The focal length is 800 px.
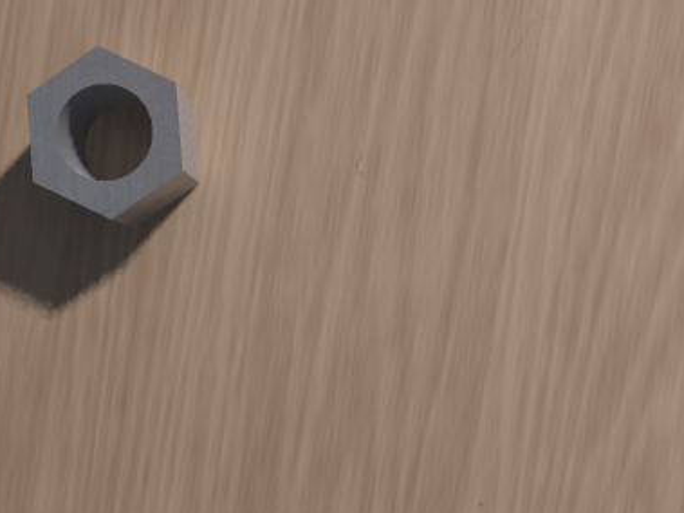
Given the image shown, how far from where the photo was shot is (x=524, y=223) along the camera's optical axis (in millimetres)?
148

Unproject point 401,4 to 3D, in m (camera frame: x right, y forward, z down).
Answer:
(0.011, 0.152, -0.046)

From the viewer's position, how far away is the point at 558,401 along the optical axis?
0.478 ft

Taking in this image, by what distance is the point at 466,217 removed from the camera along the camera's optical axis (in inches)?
5.86

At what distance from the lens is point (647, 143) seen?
14.9 cm

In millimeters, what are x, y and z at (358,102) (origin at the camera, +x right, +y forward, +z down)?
(3, 151, -28)

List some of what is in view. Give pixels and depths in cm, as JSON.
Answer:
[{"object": "nut", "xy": [74, 116], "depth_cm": 14.5}]

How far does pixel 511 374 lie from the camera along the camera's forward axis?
14.7 centimetres

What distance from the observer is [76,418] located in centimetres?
14.9

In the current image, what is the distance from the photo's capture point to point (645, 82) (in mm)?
150

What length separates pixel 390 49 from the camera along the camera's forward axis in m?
0.152

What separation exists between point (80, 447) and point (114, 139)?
5.8cm
